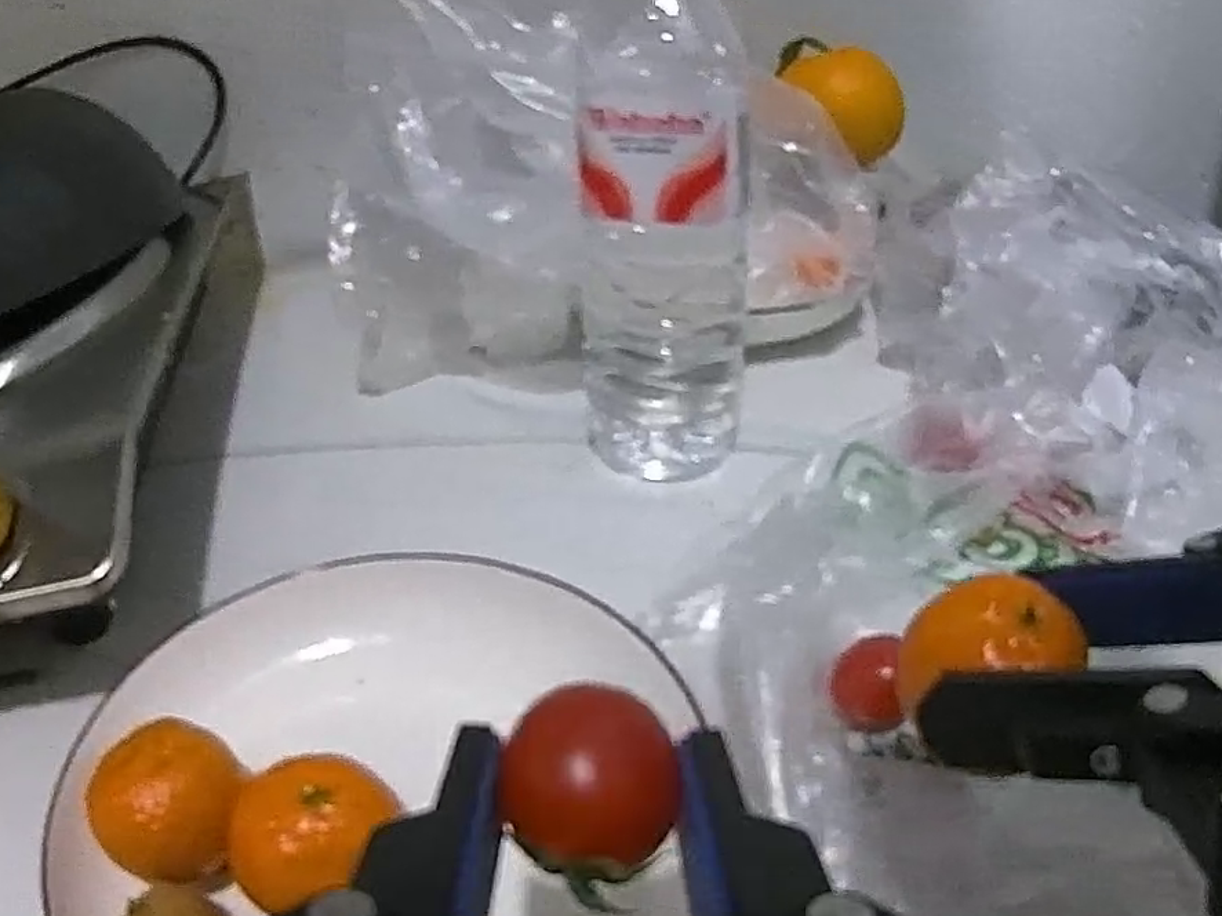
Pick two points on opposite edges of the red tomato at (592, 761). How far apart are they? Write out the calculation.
Real size: about 2.6 cm
Edges: (576, 873), (604, 686)
Apparent size = sqrt((604 - 576)^2 + (873 - 686)^2) = 189 px
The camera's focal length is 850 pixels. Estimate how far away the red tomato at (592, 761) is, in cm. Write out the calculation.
Depth = focal length * real size / apparent size = 850 * 2.6 / 189 = 11.7 cm
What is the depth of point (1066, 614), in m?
0.15
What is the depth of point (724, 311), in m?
0.31
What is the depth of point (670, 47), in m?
0.25
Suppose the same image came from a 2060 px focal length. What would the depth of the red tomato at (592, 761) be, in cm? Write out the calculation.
Depth = focal length * real size / apparent size = 2060 * 2.6 / 189 = 28.3 cm
